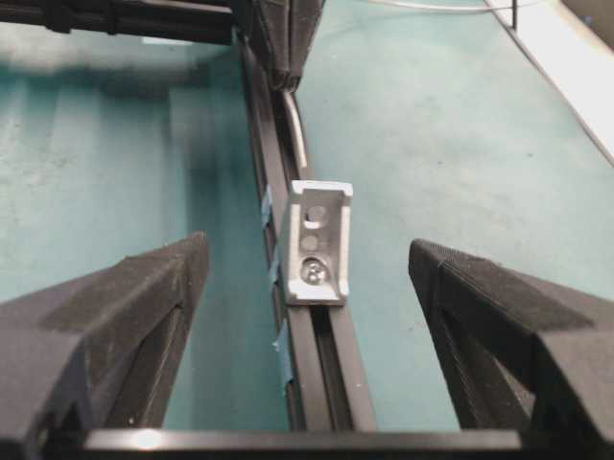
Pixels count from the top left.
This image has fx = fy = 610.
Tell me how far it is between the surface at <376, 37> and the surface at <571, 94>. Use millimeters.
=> 135 mm
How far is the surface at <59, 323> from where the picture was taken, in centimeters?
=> 10.0 cm
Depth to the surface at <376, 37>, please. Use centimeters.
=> 41.5 cm
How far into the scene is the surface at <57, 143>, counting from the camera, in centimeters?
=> 27.7 cm
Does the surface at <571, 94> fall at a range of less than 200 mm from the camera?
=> no
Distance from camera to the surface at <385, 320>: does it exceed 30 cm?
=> no
